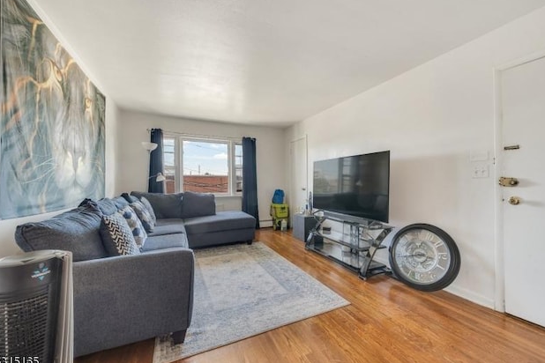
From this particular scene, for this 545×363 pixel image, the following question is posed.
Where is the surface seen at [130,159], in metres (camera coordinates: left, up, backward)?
(2.60, 0.41, -4.18)

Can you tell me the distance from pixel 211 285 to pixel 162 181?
2.48m

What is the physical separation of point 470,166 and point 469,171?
4cm

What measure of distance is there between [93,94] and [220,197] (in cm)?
280

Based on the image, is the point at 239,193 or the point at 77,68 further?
the point at 239,193

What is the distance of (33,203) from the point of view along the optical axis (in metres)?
1.57

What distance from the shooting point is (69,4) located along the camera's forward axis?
162 cm

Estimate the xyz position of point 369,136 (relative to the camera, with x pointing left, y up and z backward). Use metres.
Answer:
(-1.34, 0.62, -3.13)

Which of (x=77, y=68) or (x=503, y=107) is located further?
(x=77, y=68)

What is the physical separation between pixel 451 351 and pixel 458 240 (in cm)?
108

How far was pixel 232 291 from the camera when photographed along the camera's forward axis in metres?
2.25

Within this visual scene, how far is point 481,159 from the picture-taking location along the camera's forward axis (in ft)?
6.58

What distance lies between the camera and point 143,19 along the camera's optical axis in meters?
1.77

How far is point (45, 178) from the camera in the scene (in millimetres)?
1691

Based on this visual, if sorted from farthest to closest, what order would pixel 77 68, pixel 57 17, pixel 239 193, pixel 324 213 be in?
pixel 239 193
pixel 324 213
pixel 77 68
pixel 57 17

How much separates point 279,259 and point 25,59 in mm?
2983

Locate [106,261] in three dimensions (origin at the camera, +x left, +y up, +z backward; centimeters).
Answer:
(100, -48, -137)

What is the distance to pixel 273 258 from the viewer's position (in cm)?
314

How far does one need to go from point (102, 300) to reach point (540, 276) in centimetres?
299

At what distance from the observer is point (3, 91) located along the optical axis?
4.19ft

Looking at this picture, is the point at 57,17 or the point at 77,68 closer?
the point at 57,17

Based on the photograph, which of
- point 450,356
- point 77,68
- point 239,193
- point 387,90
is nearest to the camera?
point 450,356

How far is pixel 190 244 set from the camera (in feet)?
11.3
